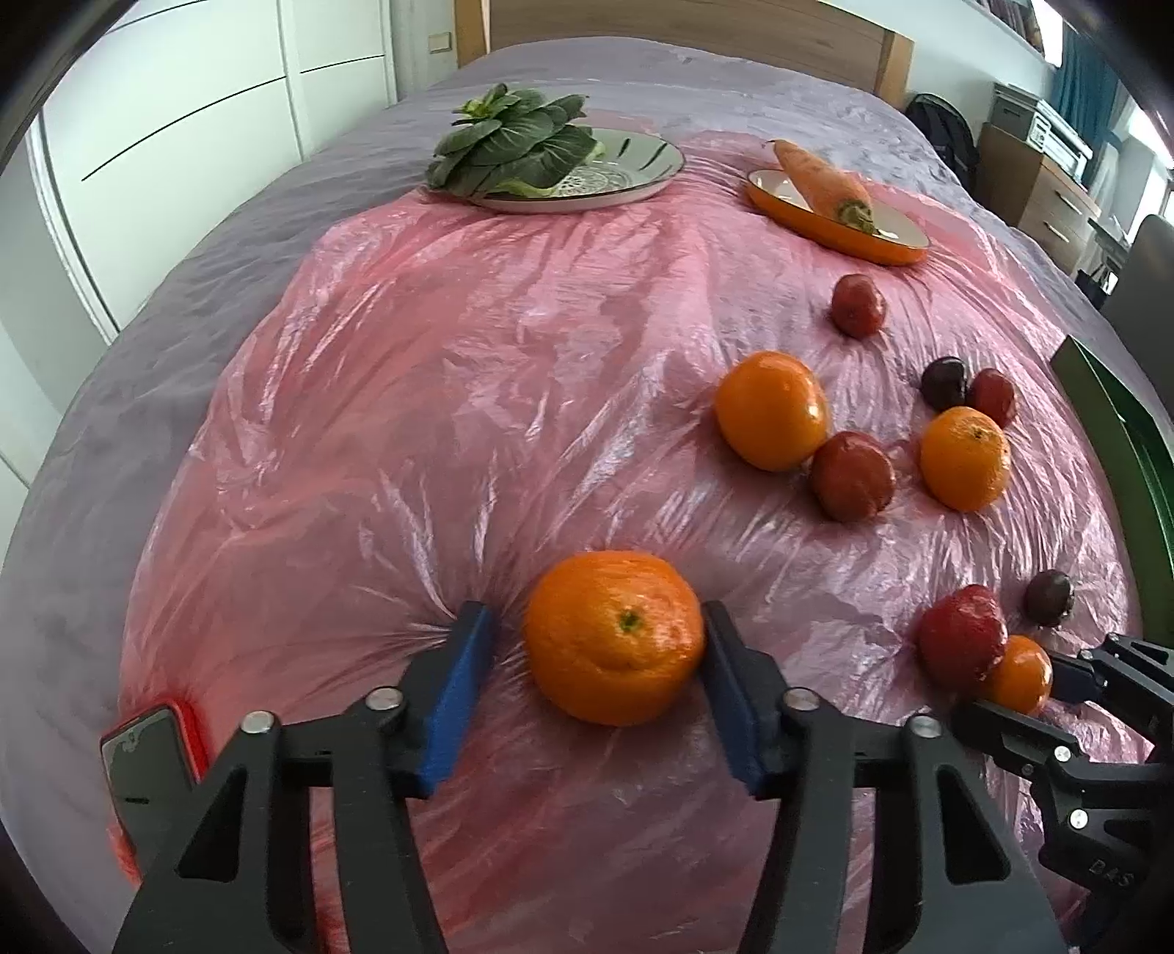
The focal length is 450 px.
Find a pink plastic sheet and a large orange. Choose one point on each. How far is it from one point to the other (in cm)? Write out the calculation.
Pink plastic sheet: pixel (441, 410), depth: about 14.2 cm
Large orange: pixel (615, 646), depth: about 8.8 cm
Gap across the image: about 8.0 cm
Depth gap = 14.2 - 8.8 = 5.4 cm
Total distance = sqrt(gap across the image^2 + depth gap^2) = sqrt(8.0^2 + 5.4^2) = 9.7 cm
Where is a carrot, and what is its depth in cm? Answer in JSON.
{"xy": [837, 212], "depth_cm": 24.9}
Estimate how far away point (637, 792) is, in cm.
9.0
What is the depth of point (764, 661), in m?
0.09
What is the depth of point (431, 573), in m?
0.12
